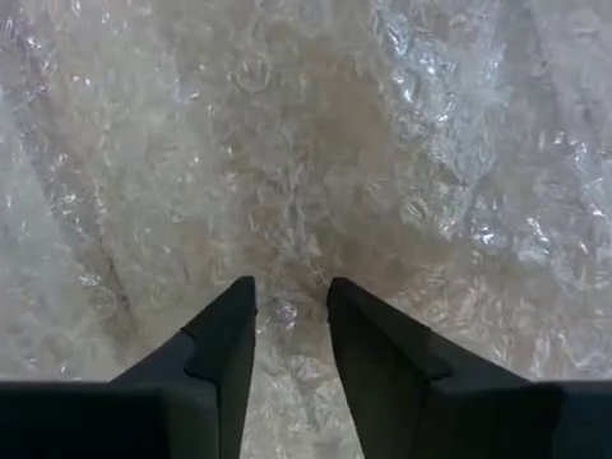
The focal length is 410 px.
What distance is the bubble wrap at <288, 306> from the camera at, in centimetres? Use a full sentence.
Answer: The camera is separated from the bubble wrap at <288, 306> by 10.2 cm.
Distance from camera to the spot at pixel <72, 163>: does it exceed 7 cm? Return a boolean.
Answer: true
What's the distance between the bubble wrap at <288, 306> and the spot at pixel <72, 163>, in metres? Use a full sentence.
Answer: Measured in 3D, the distance from the bubble wrap at <288, 306> to the spot at pixel <72, 163> is 0.063 m.
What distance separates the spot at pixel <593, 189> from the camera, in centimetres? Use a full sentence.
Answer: The distance from the camera to the spot at pixel <593, 189> is 10.4 cm.
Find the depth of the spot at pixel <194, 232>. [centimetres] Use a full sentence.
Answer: The spot at pixel <194, 232> lies at roughly 9.8 cm from the camera.
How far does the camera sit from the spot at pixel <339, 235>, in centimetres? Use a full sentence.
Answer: From the lens, the spot at pixel <339, 235> is about 10.1 cm away.
